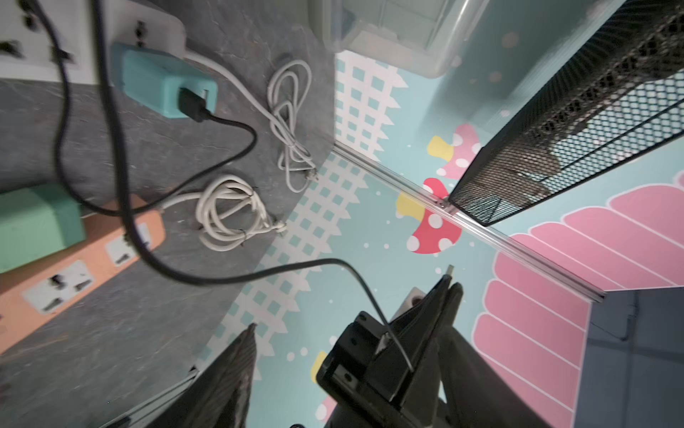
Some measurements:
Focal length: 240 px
Tell the distance of the fingers tips to the white power strip at column 129, row 16. Give it in cm. Format: JSON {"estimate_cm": 21.2}
